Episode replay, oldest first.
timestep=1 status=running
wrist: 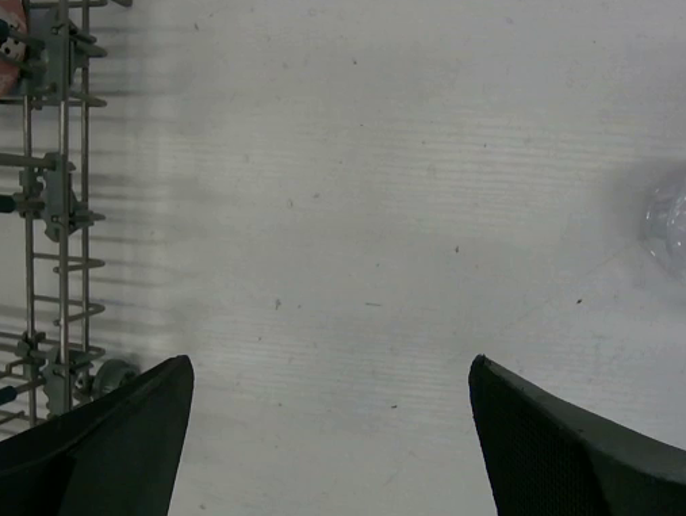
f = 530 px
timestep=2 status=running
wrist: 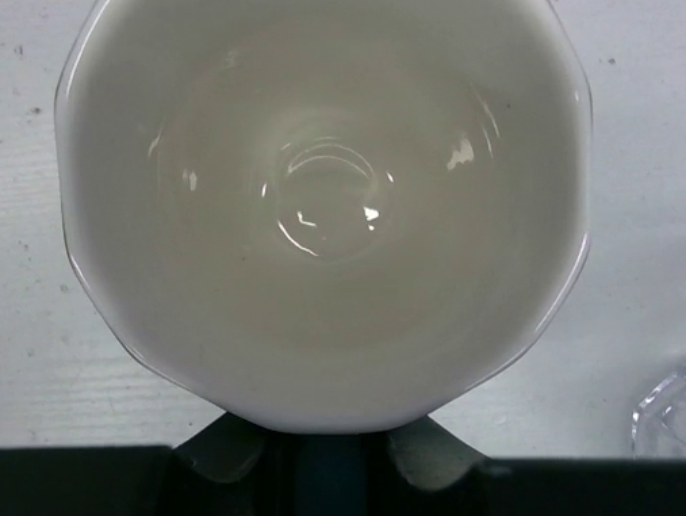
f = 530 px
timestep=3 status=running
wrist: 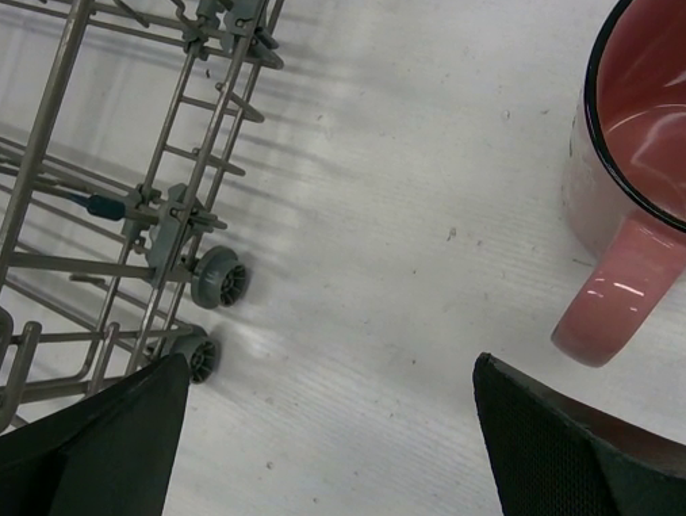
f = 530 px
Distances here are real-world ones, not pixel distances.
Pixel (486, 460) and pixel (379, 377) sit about 7 cm from each other.
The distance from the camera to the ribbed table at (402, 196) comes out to 28 cm.
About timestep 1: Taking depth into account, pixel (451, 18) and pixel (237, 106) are 14 cm apart.
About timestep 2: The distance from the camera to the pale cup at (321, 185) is 13 cm.
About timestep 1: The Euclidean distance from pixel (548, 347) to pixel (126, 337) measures 28 cm.
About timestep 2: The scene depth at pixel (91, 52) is 8 cm.
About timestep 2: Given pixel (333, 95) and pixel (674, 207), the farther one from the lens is pixel (674, 207).
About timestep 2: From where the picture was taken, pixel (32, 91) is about 18 cm away.
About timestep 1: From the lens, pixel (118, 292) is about 37 cm away.
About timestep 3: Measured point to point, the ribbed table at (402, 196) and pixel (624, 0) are 15 cm apart.
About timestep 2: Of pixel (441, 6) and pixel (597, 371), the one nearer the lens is pixel (441, 6).
